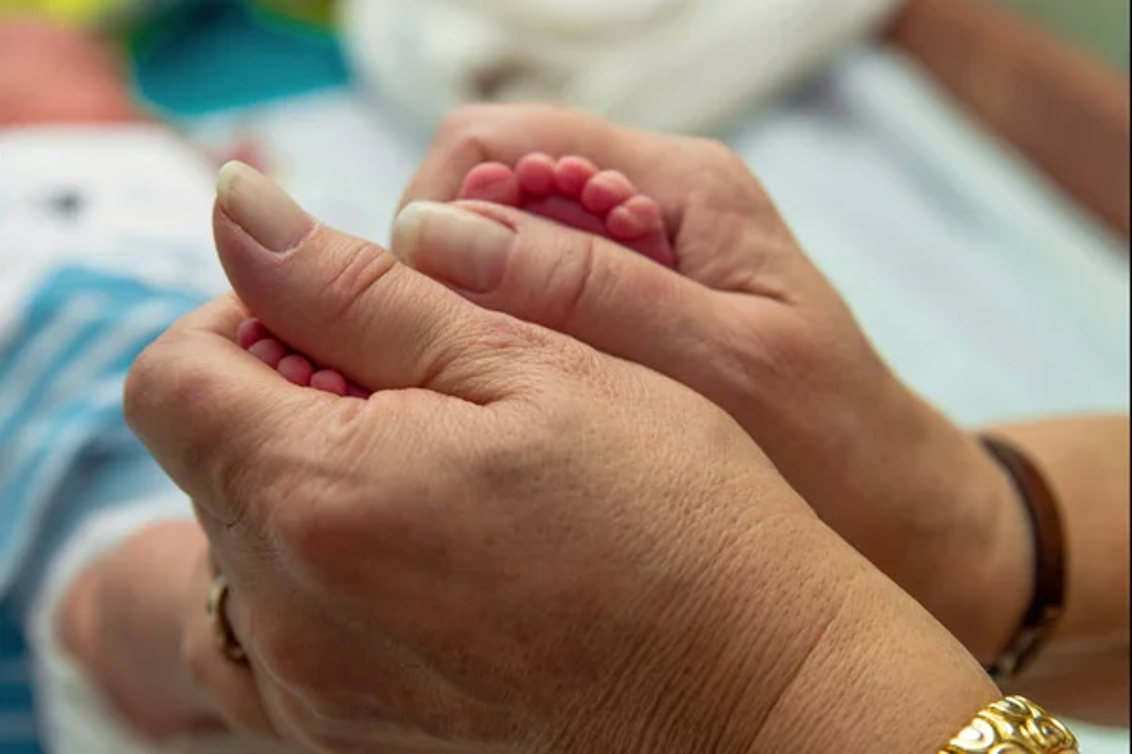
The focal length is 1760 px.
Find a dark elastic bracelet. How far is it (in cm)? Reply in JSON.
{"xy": [1042, 560], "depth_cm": 41.2}
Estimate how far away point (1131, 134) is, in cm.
50.8
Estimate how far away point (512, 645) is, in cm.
29.5
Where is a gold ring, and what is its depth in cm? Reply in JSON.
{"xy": [223, 621], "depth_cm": 36.1}
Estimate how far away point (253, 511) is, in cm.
30.3
